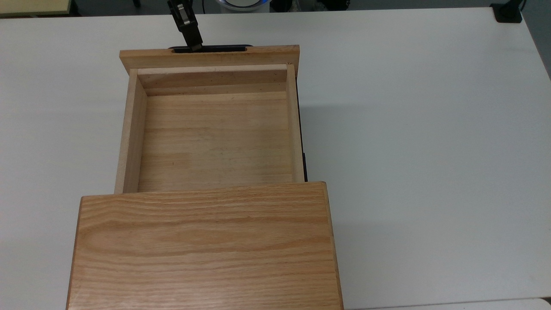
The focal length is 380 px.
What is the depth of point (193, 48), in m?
0.679
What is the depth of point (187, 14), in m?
0.621
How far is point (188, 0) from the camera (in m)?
0.650
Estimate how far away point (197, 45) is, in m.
0.684
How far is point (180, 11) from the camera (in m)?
0.611
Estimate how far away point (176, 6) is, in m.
0.606
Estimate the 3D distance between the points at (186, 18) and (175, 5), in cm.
2.5
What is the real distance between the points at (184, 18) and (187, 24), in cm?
1.2
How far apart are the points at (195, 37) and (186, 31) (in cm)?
3.7
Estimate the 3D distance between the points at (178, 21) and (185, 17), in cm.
3.8
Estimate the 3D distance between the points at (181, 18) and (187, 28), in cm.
2.7
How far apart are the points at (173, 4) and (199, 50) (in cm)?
9.7
